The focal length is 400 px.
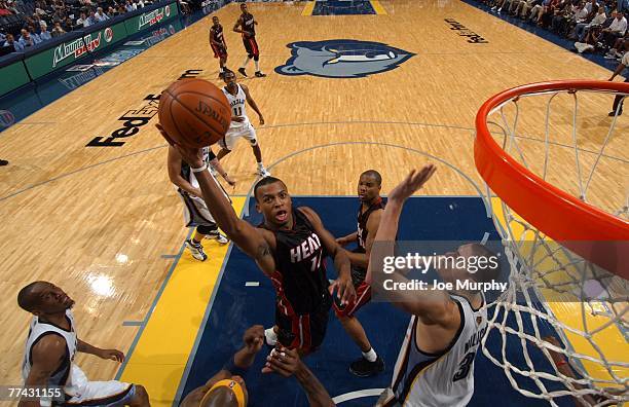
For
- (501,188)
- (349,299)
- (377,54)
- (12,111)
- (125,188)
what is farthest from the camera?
(377,54)

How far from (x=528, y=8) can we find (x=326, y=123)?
13667 mm

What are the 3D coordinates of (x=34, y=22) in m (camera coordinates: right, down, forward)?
(-10.05, -6.51, 14.26)

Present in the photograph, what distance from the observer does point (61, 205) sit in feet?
19.1

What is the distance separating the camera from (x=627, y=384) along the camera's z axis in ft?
7.25

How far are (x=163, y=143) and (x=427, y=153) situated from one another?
4.85 meters

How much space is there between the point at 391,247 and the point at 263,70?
10603 millimetres

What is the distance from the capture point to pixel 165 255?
15.6 feet

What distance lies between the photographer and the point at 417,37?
14.6m

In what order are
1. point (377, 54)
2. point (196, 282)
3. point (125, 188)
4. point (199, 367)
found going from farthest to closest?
point (377, 54) > point (125, 188) > point (196, 282) > point (199, 367)

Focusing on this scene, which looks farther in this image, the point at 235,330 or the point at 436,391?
the point at 235,330

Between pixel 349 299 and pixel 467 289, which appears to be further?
pixel 349 299

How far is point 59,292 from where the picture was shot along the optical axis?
8.15 feet

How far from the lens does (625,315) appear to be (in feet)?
7.94

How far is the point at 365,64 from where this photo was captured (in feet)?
38.4

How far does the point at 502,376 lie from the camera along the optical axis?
3.26m

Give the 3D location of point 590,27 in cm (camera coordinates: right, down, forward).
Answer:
(846, -540, 1218)

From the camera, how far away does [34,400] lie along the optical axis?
90.0 inches

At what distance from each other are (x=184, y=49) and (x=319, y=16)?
25.1ft

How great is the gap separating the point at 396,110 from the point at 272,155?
3197mm

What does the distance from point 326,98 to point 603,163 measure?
5616 mm

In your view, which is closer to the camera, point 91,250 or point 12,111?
point 91,250

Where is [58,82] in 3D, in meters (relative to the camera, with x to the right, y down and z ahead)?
(-7.18, -3.38, 11.12)
